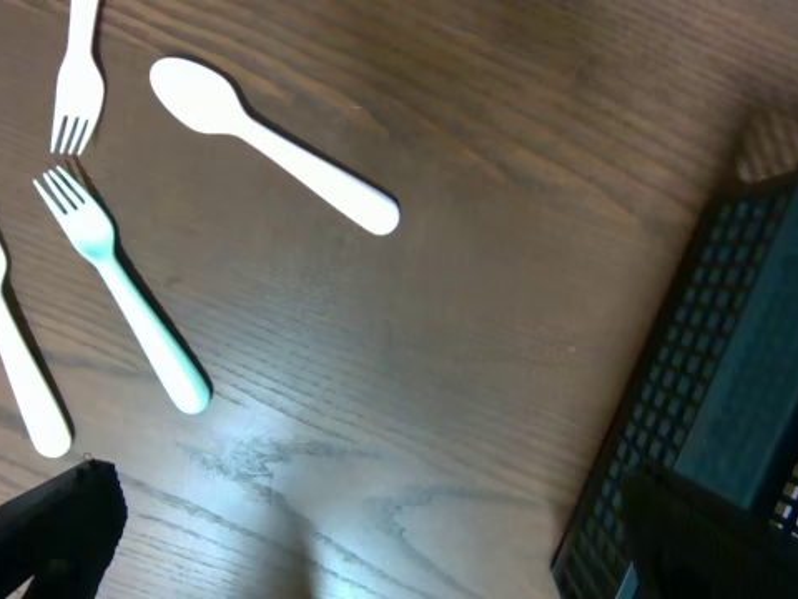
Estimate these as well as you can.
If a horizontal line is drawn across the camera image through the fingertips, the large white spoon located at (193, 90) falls above it.
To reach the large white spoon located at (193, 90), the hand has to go left.
